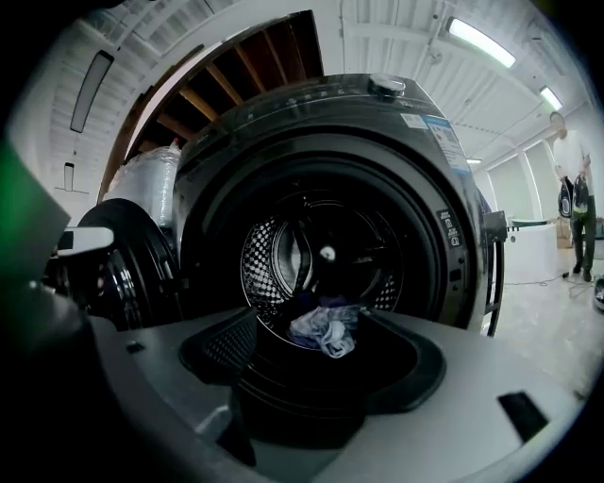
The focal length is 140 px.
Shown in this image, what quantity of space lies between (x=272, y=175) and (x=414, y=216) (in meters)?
0.21

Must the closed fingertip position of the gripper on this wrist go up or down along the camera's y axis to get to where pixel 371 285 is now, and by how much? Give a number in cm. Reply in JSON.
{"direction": "down", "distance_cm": 15.1}

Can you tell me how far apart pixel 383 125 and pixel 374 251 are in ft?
1.77

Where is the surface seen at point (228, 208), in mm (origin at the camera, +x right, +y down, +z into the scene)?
(-128, -56, 217)

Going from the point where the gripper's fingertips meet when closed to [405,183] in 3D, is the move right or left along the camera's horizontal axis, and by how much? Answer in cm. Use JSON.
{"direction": "right", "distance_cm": 13.9}

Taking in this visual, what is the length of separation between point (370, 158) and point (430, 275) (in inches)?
7.18

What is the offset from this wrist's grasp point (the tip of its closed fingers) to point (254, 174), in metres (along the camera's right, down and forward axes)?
(-0.073, -0.158, 0.096)

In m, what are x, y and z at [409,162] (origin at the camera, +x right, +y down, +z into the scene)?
(0.140, -0.107, 0.155)

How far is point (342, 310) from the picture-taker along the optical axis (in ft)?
1.09

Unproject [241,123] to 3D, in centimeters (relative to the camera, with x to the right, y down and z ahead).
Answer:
(-11.8, -21.5, 20.3)

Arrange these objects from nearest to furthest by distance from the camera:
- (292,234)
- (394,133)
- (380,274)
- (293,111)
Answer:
(394,133) < (293,111) < (380,274) < (292,234)

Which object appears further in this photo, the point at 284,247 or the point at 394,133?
the point at 284,247

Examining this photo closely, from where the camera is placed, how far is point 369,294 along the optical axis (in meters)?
0.60

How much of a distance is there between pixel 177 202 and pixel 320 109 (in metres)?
0.33

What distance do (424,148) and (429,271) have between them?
17.0 cm

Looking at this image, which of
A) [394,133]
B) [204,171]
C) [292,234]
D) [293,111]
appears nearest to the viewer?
[394,133]

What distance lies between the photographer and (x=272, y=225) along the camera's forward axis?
641mm

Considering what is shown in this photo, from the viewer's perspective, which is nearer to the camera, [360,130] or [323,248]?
[360,130]

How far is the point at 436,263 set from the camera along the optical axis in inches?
6.08

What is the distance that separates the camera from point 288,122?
181mm

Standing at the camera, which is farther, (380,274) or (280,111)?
(380,274)

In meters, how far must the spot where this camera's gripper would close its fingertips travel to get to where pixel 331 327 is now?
0.15

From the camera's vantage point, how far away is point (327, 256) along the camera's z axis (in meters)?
0.69

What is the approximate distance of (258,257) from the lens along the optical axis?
1.883 feet

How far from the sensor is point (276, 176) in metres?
0.20

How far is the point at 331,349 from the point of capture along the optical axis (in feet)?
0.74

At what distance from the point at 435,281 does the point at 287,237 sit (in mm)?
618
